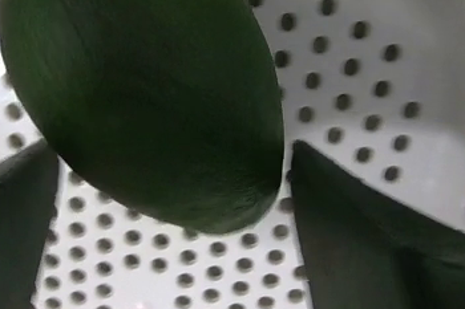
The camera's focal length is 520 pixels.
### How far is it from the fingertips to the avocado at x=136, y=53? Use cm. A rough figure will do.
5

